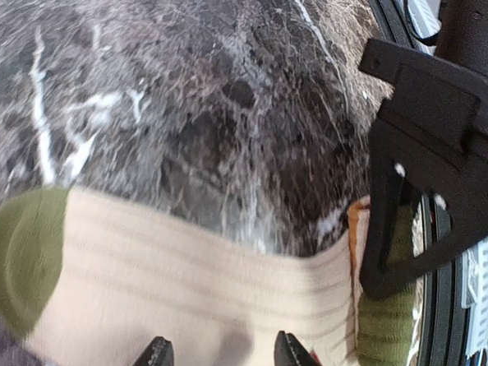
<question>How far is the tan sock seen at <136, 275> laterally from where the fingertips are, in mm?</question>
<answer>36 mm left</answer>
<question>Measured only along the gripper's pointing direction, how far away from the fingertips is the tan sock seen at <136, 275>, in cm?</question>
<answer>2.5 cm</answer>
